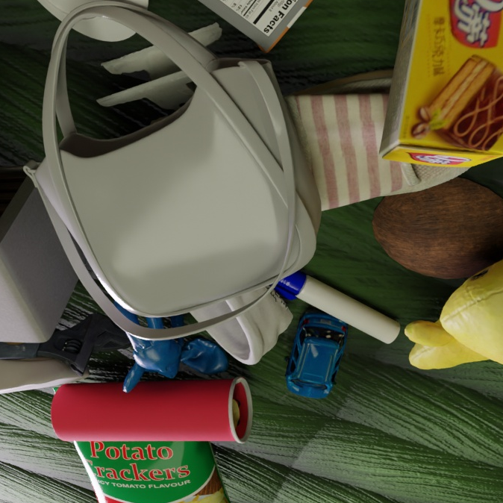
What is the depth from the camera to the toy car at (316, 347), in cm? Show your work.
Opposite edges: (327, 313), (304, 397)
Actual size across the view ≈ 8.7 cm
Size in pixels = sqrt((327 - 304)^2 + (397 - 313)^2) = 87 px
Focal length ≈ 680 px
Distance from the camera = focal length * actual size / size in pixels = 680 * 8.7 / 87 = 68.0 cm
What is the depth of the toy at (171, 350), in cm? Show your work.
Opposite edges: (115, 303), (227, 367)
Actual size across the view ≈ 13.4 cm
Size in pixels = sqrt((227 - 115)^2 + (367 - 303)^2) = 129 px
Distance from the camera = focal length * actual size / size in pixels = 680 * 13.4 / 129 = 70.6 cm
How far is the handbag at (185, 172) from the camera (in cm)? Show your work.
Opposite edges: (142, 6), (144, 339)
Actual size across the view ≈ 23.2 cm
Size in pixels = sqrt((144 - 142)^2 + (339 - 6)^2) = 333 px
Distance from the camera = focal length * actual size / size in pixels = 680 * 23.2 / 333 = 47.4 cm
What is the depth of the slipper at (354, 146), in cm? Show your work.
Opposite edges: (325, 208), (455, 168)
Actual size across the view ≈ 10.2 cm
Size in pixels = sqrt((455 - 325)^2 + (208 - 168)^2) = 136 px
Distance from the camera = focal length * actual size / size in pixels = 680 * 10.2 / 136 = 51.0 cm
